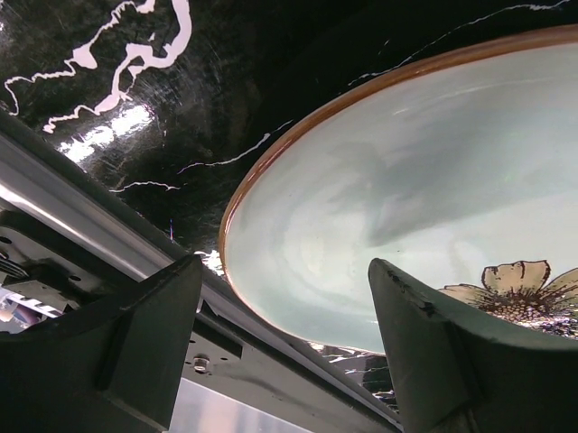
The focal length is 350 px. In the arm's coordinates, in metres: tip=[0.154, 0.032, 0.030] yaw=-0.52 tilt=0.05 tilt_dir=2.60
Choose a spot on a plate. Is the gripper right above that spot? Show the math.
Plate: pixel (436, 170)
Where the gripper would land: (287, 248)
Error right in the picture ≈ 0.051 m
Error up in the picture ≈ 0.046 m
Picture right, in the arm's axes = (cos(yaw), sin(yaw)) = (cos(-0.52), sin(-0.52)) = (0.868, -0.497)
Picture up, in the arm's axes = (-sin(yaw), cos(yaw)) = (0.497, 0.868)
Move = error right × picture right + error up × picture up = 0.051 × (0.868, -0.497) + 0.046 × (0.497, 0.868) = (0.067, 0.015) m
Target = tip + move = (0.154, 0.032) + (0.067, 0.015) = (0.221, 0.047) m
Length of the move = √(0.067² + 0.015²) = 0.069 m
Lined up (within 0.02 m)? 0.069 ≥ 0.02, so no
